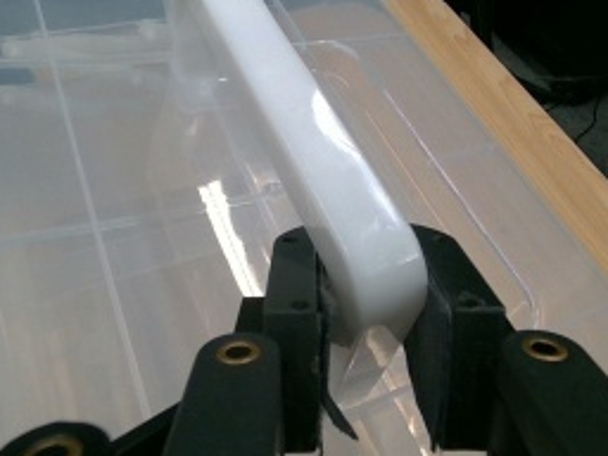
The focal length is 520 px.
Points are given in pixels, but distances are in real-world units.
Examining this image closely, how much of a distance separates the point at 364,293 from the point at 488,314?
21mm

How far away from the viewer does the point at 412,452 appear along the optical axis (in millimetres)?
283

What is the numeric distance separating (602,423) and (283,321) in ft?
0.139

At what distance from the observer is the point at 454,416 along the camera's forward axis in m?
0.080

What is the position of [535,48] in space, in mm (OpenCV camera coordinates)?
(707, -548, 1551)

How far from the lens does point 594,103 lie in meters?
1.556

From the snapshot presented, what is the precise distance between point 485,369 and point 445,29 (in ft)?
1.701

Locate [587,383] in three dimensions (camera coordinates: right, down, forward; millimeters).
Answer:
(36, 20, 64)

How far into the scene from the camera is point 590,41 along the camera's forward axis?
1423 mm

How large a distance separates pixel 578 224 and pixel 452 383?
37.6 centimetres

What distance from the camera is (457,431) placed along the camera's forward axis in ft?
0.264

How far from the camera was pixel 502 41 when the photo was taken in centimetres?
158.6

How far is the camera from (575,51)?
1.464 m

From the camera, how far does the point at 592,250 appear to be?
1.267ft
